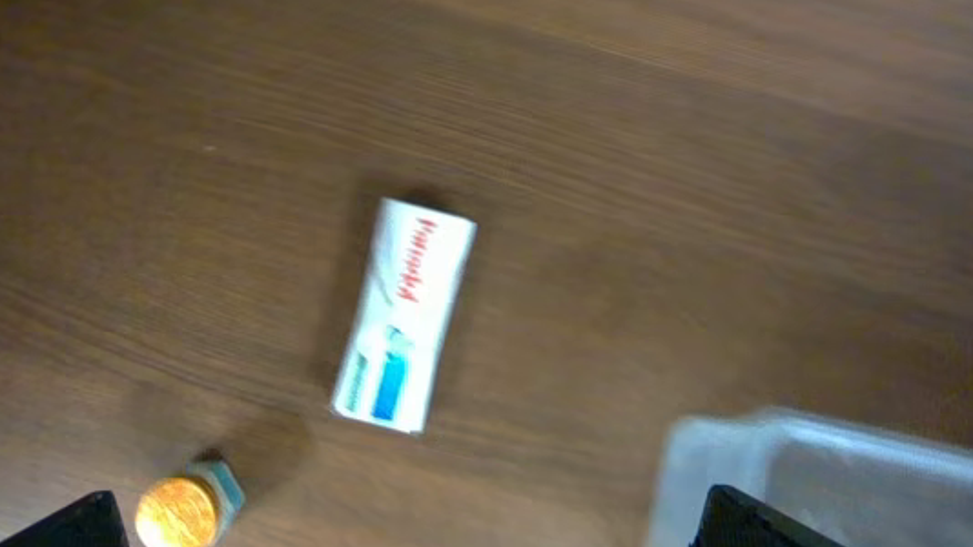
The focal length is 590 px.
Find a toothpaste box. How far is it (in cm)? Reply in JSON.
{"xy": [421, 245], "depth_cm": 32.9}
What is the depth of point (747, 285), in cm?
36.6
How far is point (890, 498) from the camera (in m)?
0.356
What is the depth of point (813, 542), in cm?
7.3
